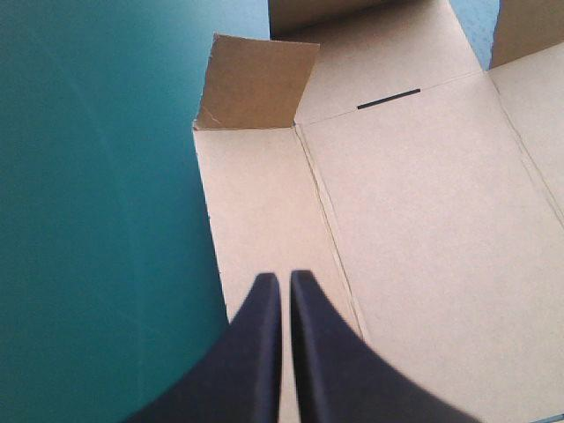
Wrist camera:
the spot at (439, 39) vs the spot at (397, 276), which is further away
The spot at (439, 39)
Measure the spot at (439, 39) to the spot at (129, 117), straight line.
About 31.1cm
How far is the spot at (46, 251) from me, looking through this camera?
About 39.9cm
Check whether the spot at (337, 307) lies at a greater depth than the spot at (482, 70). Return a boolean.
False
